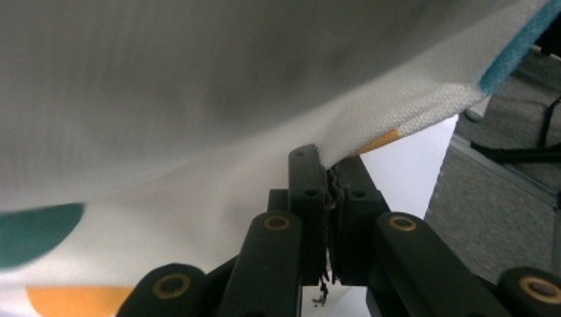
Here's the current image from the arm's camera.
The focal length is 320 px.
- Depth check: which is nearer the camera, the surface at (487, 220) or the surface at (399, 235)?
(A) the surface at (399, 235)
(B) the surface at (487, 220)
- (A) the surface at (399, 235)
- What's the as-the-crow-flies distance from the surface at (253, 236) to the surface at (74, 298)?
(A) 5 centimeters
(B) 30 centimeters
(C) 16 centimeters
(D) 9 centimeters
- (C) 16 centimeters
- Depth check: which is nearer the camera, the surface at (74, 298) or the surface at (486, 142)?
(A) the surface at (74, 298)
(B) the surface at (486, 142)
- (A) the surface at (74, 298)
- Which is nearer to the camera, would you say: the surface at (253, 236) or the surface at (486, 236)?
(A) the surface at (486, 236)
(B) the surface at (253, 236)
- (B) the surface at (253, 236)
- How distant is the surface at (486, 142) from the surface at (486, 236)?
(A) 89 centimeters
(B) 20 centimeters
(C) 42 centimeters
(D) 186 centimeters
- (C) 42 centimeters
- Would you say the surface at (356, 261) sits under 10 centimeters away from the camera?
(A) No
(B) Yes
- (B) Yes
